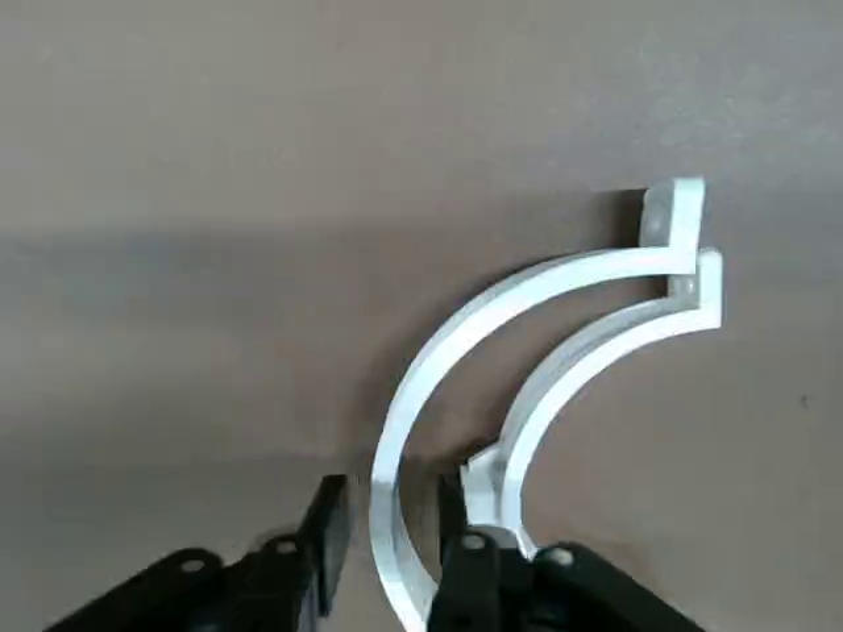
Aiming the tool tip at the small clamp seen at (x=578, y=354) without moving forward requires 5.5 centimetres to the right and 4.4 centimetres up.
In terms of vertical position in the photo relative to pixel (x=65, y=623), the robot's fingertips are further up.
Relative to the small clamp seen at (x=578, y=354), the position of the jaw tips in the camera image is lower.
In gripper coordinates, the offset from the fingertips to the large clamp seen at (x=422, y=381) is 0.8 centimetres to the right, 3.7 centimetres up and 0.5 centimetres back.
